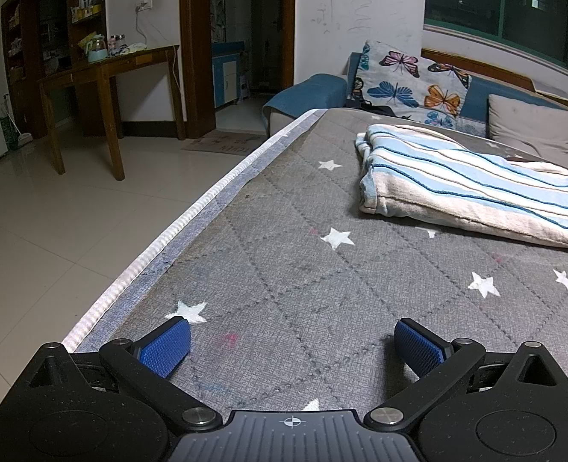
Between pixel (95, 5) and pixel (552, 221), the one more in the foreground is pixel (552, 221).
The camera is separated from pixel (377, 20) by 1.56m.
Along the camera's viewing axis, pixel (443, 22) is 1.88m out.
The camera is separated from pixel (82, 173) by 2.00m.
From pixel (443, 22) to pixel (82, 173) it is 2.97m.
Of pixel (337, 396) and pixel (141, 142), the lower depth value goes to pixel (337, 396).
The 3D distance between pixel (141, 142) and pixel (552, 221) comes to 2.75m.
